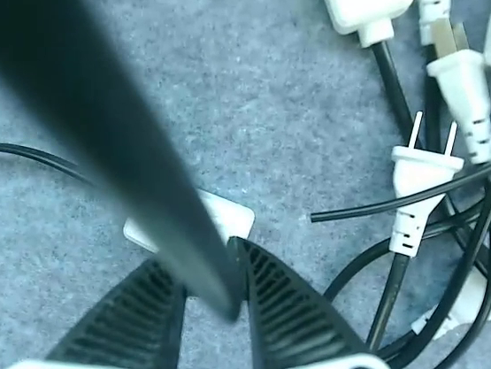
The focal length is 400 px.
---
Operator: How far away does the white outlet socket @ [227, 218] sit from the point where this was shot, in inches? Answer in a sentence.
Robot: The z-distance from the camera to the white outlet socket @ [227, 218] is 6.6 inches.
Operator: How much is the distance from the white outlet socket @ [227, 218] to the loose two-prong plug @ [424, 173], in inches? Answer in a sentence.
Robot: The distance separating the white outlet socket @ [227, 218] and the loose two-prong plug @ [424, 173] is roughly 3.0 inches.
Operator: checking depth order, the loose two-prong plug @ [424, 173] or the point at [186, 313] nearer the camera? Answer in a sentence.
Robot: Weighing the loose two-prong plug @ [424, 173] against the point at [186, 313] for camera distance, the nearer is the loose two-prong plug @ [424, 173].
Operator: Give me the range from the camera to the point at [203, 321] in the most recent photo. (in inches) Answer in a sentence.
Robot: The depth of the point at [203, 321] in the most recent photo is 7.2 inches.
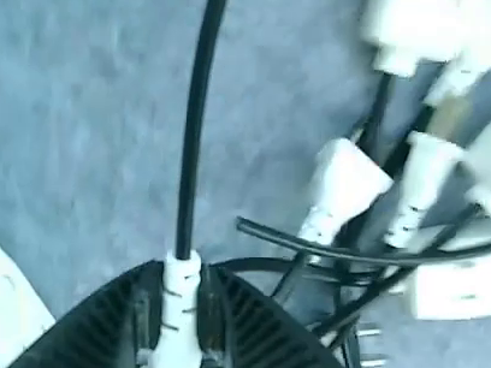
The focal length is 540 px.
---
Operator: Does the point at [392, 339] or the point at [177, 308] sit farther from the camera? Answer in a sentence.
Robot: Given the point at [392, 339] and the point at [177, 308], the farther one from the lens is the point at [392, 339].
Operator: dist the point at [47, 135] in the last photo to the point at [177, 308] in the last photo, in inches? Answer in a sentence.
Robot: The point at [47, 135] in the last photo and the point at [177, 308] in the last photo sit about 3.3 inches from each other.
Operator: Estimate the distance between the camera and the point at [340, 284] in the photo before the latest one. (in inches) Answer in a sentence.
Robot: Seen from the camera, the point at [340, 284] in the photo before the latest one lies at a depth of 6.4 inches.
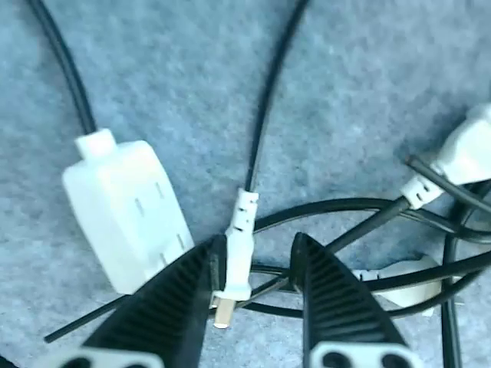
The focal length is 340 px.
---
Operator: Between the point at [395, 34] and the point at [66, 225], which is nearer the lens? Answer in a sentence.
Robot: Between the point at [66, 225] and the point at [395, 34], the lens is nearest to the point at [395, 34].
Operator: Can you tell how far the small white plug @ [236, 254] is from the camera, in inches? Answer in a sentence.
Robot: In camera coordinates, the small white plug @ [236, 254] has a depth of 5.7 inches.
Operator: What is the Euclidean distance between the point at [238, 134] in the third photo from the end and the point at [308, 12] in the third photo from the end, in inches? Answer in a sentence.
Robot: The point at [238, 134] in the third photo from the end and the point at [308, 12] in the third photo from the end are 2.2 inches apart.
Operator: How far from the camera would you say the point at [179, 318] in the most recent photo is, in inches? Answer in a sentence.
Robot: The point at [179, 318] in the most recent photo lies at roughly 3.5 inches from the camera.
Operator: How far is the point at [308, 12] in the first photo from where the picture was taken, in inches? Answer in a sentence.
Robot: The distance from the camera to the point at [308, 12] in the first photo is 6.1 inches.
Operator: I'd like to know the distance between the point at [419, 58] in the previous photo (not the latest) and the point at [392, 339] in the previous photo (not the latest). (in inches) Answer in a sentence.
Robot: The distance separating the point at [419, 58] in the previous photo (not the latest) and the point at [392, 339] in the previous photo (not the latest) is roughly 4.1 inches.
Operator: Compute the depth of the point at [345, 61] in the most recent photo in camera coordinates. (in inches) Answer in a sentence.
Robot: The distance from the camera to the point at [345, 61] in the most recent photo is 4.7 inches.
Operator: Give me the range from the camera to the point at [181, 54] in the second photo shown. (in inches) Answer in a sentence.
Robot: The depth of the point at [181, 54] in the second photo shown is 6.6 inches.
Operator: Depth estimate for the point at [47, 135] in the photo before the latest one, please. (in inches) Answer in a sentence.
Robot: Relative to the camera, the point at [47, 135] in the photo before the latest one sits at a depth of 6.9 inches.
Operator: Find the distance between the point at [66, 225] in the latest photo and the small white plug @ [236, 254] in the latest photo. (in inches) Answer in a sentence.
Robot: The distance separating the point at [66, 225] in the latest photo and the small white plug @ [236, 254] in the latest photo is roughly 2.8 inches.
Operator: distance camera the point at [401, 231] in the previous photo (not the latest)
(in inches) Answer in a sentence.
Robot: The point at [401, 231] in the previous photo (not the latest) sits 7.2 inches from the camera.
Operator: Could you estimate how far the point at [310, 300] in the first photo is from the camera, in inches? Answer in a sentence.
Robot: The depth of the point at [310, 300] in the first photo is 3.9 inches.
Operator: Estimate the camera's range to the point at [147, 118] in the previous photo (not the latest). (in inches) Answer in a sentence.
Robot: Measured from the camera, the point at [147, 118] in the previous photo (not the latest) is 6.9 inches away.
